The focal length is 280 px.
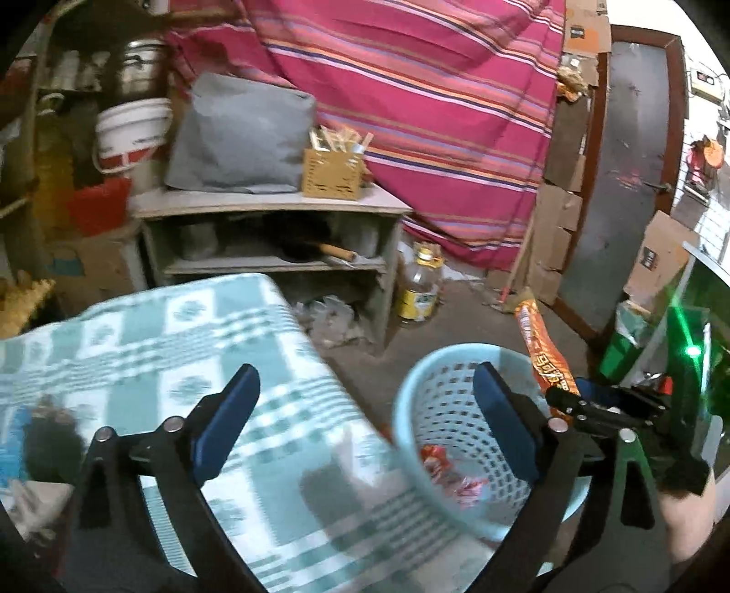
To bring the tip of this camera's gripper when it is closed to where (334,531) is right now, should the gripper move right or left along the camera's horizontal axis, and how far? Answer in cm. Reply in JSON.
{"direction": "left", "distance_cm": 2.3}

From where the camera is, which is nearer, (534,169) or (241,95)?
(241,95)

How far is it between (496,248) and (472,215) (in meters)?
0.310

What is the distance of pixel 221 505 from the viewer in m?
0.156

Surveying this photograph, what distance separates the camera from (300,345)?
1.091 feet

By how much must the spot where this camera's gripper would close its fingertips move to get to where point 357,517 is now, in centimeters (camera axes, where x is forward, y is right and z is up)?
(3.6, -0.6, -14.1)

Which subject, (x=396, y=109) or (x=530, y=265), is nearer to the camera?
(x=396, y=109)

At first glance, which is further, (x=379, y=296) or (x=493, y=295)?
(x=493, y=295)

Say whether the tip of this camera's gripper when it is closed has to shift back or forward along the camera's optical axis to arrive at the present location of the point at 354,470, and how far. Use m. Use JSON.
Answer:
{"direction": "forward", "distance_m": 0.074}

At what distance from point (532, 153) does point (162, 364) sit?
62.86 inches

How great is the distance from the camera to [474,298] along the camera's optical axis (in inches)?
57.95

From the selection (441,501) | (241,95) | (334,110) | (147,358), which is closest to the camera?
(441,501)

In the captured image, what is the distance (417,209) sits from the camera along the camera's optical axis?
114.5cm

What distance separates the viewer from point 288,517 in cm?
16.1

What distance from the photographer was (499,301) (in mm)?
1427

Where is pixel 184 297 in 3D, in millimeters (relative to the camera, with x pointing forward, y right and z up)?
(375, -281, -10)

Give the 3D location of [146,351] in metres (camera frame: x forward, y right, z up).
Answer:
(0.278, -0.282, -0.079)

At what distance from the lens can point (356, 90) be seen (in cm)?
82.2

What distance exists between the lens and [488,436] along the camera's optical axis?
14.55 inches

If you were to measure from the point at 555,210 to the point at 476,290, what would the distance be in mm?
684

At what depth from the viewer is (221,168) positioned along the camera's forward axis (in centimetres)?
67.0

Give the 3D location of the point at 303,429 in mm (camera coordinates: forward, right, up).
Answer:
(236, -58, -130)

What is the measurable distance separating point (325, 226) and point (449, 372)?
0.656 m

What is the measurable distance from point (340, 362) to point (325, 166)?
2.119ft

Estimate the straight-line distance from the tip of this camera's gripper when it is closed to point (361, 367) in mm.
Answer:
866

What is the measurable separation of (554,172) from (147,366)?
184.4 centimetres

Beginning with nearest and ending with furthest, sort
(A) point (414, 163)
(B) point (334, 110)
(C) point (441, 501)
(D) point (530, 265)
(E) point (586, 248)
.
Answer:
(C) point (441, 501) → (B) point (334, 110) → (A) point (414, 163) → (E) point (586, 248) → (D) point (530, 265)
